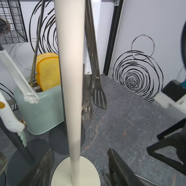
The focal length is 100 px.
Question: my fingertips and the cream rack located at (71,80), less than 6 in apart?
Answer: Yep

